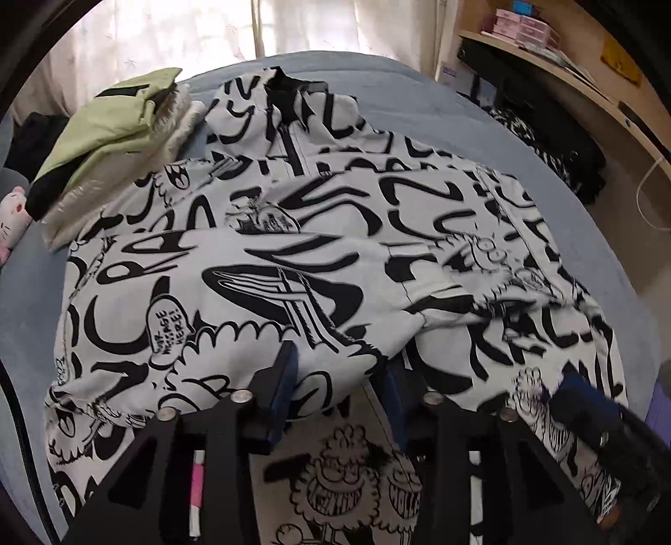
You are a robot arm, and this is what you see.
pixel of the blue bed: (x=461, y=97)
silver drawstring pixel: Can't see any silver drawstring.
